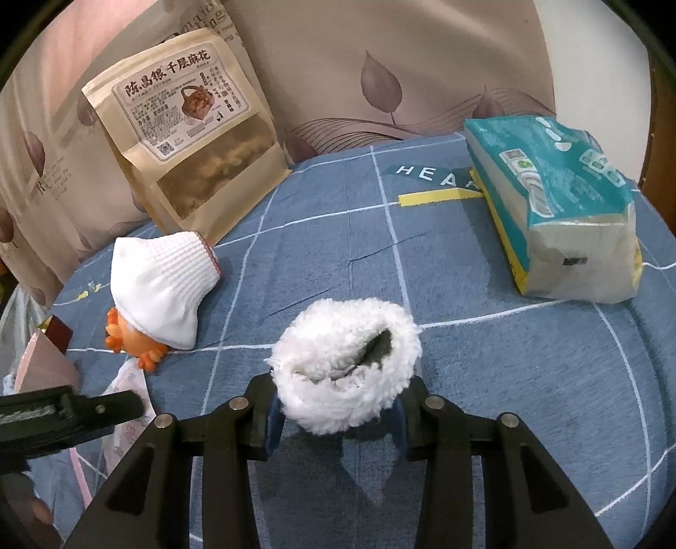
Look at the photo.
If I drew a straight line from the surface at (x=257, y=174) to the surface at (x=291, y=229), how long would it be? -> 0.112 metres
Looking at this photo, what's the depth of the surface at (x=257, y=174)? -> 0.277 metres
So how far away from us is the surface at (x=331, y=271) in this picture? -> 0.177 metres
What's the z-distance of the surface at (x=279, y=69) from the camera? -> 0.239 metres
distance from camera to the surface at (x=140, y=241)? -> 0.151 metres
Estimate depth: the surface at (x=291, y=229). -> 0.225 metres
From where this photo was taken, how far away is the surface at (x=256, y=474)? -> 0.099 metres
